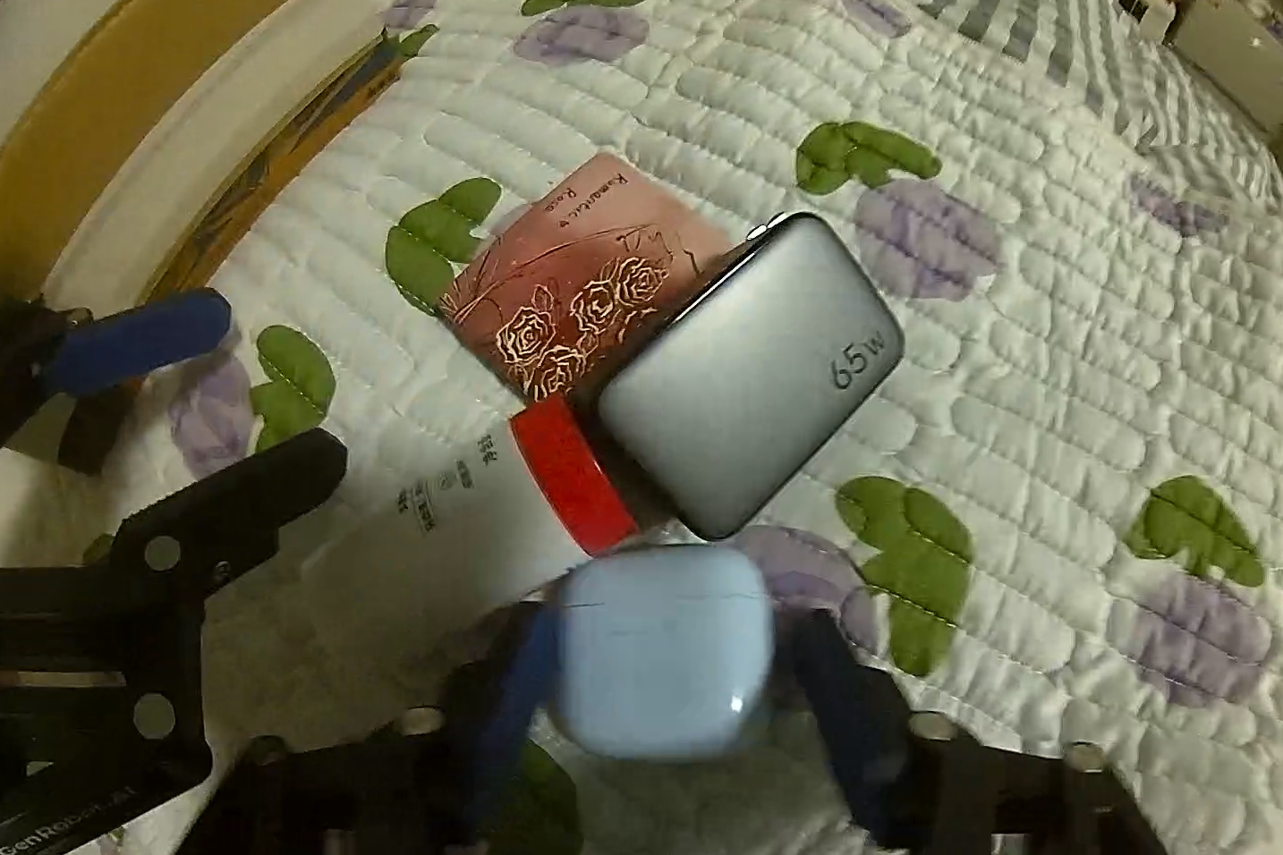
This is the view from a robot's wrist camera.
Query: Does a 2 centimetres opening suffice to grasp the light blue case across its width?
Result: No
Query: Distance of the light blue case from the lens, in centimeters?
Result: 10.6 centimetres
